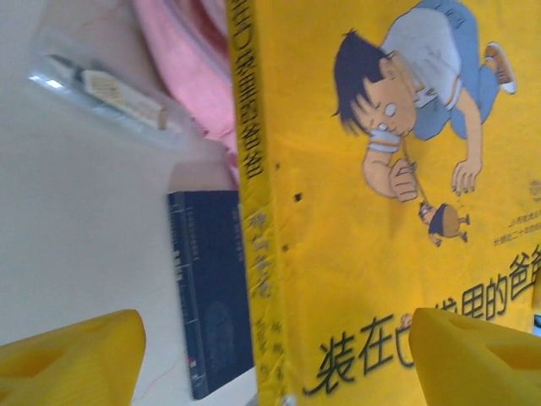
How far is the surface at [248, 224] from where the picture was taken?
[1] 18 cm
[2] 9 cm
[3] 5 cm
[2] 9 cm
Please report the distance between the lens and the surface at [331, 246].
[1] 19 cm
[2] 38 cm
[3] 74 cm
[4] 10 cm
[4] 10 cm
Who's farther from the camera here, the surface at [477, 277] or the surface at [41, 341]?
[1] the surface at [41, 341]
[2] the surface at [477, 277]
[2] the surface at [477, 277]
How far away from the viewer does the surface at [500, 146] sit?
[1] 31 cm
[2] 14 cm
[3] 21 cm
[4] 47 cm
[2] 14 cm
